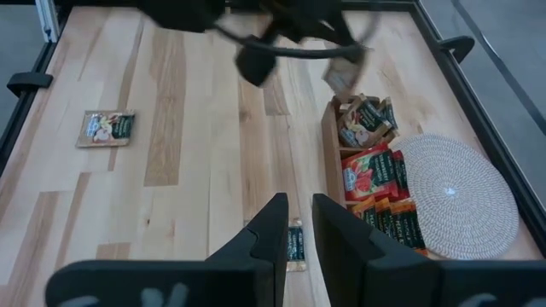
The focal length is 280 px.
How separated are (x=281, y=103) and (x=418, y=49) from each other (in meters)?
0.332

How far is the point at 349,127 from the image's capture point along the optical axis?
388 millimetres

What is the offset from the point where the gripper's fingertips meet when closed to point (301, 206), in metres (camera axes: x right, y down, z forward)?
(0.027, 0.051, 0.271)

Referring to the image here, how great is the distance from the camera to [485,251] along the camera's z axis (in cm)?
36.2

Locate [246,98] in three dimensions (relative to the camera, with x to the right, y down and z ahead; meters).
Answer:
(-0.046, -0.096, 0.466)

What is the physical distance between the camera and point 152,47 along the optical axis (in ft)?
1.667

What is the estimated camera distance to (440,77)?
0.534 meters

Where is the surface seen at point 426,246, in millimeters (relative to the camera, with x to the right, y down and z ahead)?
(200, 118, 360)

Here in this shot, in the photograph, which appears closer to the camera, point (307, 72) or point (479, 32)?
point (307, 72)

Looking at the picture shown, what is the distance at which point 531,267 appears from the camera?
3.6 centimetres

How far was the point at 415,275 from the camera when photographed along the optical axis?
4.2 cm

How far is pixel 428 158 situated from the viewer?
1.405ft

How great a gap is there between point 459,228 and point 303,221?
0.214 meters

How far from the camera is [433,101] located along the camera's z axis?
49.9 centimetres

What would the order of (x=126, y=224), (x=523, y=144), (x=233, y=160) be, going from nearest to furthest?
(x=126, y=224) < (x=233, y=160) < (x=523, y=144)

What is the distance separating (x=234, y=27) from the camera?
55.5 centimetres

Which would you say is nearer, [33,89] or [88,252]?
[88,252]

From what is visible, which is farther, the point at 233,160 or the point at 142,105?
the point at 142,105

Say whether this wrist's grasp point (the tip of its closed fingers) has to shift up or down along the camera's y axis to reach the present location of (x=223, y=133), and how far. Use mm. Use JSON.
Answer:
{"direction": "up", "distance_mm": 53}

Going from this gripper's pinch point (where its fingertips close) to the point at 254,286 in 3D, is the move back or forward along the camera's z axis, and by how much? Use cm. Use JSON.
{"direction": "back", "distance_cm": 7.2}

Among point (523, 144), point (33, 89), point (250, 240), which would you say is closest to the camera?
point (250, 240)

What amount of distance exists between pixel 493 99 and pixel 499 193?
187.8 cm

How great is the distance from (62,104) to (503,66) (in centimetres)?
262.2

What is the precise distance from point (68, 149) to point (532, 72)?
2.785m

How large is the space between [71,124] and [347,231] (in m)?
0.473

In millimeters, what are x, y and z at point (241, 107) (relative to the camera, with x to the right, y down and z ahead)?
(-54, -80, 457)

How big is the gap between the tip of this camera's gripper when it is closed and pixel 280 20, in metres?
0.213
